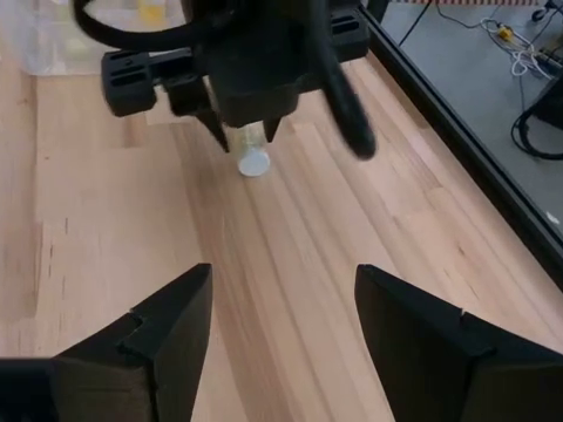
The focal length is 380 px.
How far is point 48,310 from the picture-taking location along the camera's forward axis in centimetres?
23.4

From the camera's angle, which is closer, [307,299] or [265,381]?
[265,381]

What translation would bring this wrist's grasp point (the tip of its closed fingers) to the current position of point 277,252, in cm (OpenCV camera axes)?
(-0.6, 1.3, 18.6)

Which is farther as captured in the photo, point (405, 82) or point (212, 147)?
point (405, 82)

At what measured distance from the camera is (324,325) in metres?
0.27

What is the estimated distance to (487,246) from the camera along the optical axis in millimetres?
343

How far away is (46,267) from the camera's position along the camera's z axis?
9.85 inches

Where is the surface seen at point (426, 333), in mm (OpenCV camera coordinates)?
(27, 23, 73)

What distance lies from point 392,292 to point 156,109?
0.33 metres

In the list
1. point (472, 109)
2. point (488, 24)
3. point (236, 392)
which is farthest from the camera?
point (488, 24)

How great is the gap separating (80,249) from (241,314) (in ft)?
0.41

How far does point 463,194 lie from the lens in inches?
14.83

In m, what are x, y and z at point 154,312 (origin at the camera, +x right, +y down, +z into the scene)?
(-0.025, 0.020, 0.072)

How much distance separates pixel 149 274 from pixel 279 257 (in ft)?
0.32

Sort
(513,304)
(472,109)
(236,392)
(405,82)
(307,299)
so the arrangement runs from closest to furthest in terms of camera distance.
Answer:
(236,392), (307,299), (513,304), (405,82), (472,109)

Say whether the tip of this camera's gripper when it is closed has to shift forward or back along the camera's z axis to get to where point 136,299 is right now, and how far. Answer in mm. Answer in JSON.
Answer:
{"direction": "forward", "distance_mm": 141}

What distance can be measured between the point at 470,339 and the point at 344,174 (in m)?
0.30

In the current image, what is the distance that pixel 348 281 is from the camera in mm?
293

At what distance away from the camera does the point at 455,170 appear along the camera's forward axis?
395mm

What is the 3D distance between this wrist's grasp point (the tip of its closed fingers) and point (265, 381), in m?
0.16

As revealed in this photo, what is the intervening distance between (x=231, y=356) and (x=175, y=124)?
0.22m

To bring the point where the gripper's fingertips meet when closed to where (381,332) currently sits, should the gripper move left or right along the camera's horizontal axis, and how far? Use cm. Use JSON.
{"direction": "right", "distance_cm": 2.1}

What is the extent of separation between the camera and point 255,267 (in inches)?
11.17

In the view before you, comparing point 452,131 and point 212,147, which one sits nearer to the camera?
point 212,147

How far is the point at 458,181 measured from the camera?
0.39 meters

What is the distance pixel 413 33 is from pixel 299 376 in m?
2.68

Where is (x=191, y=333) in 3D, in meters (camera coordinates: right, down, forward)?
(-0.019, 0.026, 0.079)
